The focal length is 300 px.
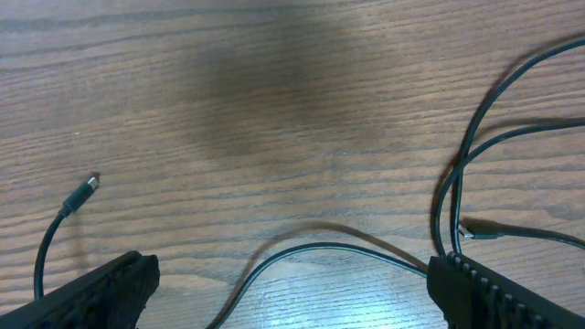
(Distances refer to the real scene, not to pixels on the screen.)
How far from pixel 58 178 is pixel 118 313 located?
207 mm

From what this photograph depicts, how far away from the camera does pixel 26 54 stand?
0.235 meters

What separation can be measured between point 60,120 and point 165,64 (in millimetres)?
94

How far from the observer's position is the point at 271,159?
0.733ft

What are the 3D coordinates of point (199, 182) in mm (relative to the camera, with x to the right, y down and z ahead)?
(-72, 13, 224)

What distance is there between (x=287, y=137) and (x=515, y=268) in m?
0.191

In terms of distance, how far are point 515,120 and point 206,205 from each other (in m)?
0.239

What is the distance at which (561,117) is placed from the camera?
0.217 meters

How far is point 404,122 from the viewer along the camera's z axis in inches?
8.71

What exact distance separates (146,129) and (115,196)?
0.057 meters

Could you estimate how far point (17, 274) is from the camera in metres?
0.225

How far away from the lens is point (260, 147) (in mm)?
224

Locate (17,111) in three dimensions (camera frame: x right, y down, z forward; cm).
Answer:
(-21.9, -4.3, 23.3)

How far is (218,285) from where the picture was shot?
22.0cm

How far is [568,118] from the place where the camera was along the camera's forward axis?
0.217m

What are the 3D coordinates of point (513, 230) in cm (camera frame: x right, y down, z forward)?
(15.9, 4.8, 21.4)

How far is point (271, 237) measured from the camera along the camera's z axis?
22.0cm

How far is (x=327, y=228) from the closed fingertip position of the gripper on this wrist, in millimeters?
127

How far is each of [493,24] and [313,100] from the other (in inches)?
5.82

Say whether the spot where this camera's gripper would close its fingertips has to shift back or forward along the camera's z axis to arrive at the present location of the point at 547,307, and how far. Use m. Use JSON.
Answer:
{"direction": "back", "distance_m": 0.031}

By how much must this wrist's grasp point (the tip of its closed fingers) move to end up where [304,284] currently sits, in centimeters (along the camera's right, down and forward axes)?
(0.8, 5.4, 12.2)

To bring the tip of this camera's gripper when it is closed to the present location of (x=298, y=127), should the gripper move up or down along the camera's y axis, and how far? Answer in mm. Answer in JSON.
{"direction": "up", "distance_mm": 62}
